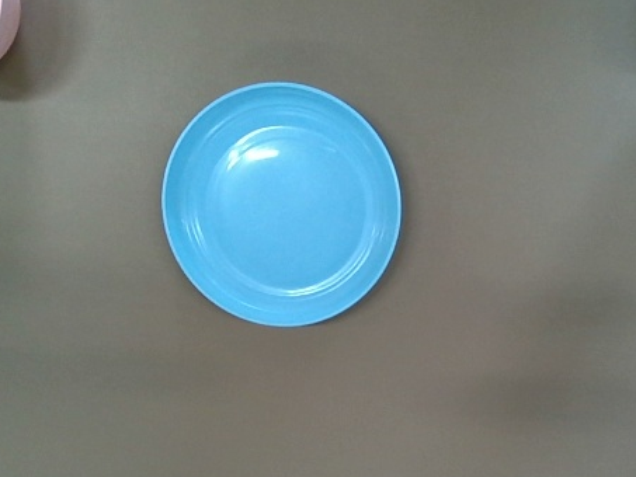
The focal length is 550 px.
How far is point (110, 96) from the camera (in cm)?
46.0
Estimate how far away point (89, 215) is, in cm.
48.5
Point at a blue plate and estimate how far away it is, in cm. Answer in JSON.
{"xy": [282, 185], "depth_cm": 46.2}
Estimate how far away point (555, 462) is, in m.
0.511
